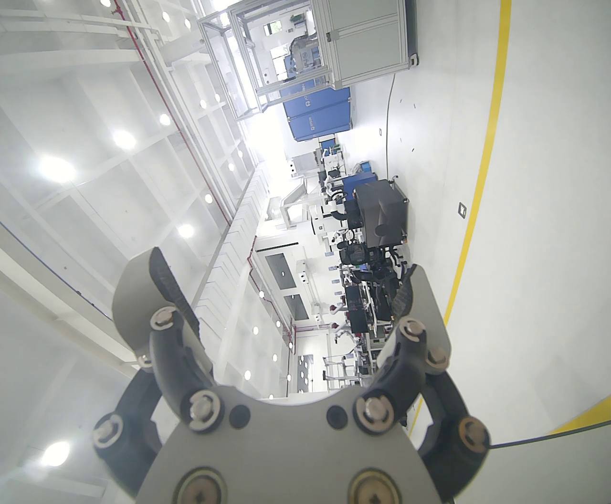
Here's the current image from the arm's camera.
What is the true 3D distance from the point at x=337, y=69 to the point at x=214, y=198? Use feet.
~16.7 feet

Where along the depth axis is the point at x=214, y=198, counting from the camera? Use feet.
~20.7 feet

Estimate the camera's range to the point at x=481, y=43. Use feet.
~3.5 feet

If I'm looking through this camera, how far away is the point at x=283, y=180? Use feet.
~26.3 feet

Which one is farther, camera-wise: the point at x=337, y=69 or the point at x=69, y=212?
the point at x=69, y=212

Quick one: depth of the point at x=79, y=99? Use feet.
~11.4 feet

Quick check: how far is the point at x=481, y=43 from the point at x=69, y=212? Use feet.
~16.0 feet

